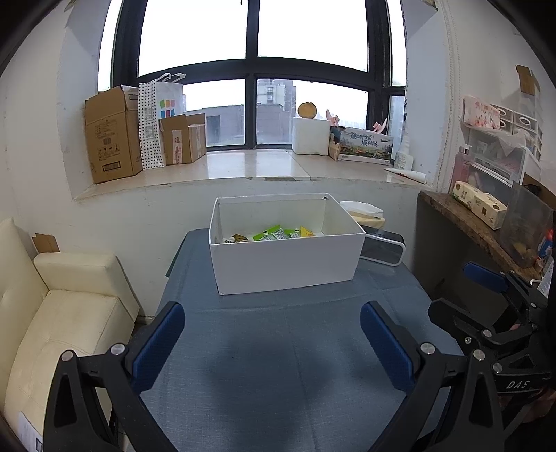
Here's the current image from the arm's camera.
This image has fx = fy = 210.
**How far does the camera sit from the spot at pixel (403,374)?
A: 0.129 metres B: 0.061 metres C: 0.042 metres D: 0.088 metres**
B

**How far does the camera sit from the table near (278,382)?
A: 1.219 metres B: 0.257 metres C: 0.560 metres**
B

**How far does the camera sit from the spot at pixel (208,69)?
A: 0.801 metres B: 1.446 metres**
A

